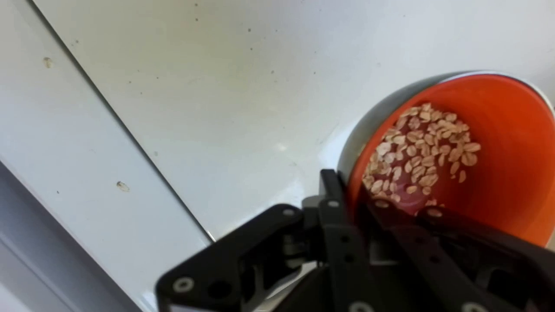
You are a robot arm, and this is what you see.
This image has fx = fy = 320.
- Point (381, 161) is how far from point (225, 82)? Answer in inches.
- 5.7 inches.
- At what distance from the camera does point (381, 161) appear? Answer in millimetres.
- 175 millimetres.
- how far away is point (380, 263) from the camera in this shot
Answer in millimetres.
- 98 millimetres.
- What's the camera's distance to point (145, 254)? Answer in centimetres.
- 27.9 centimetres.
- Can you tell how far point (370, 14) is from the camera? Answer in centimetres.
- 27.3 centimetres.
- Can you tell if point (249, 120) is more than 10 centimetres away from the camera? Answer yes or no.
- Yes.
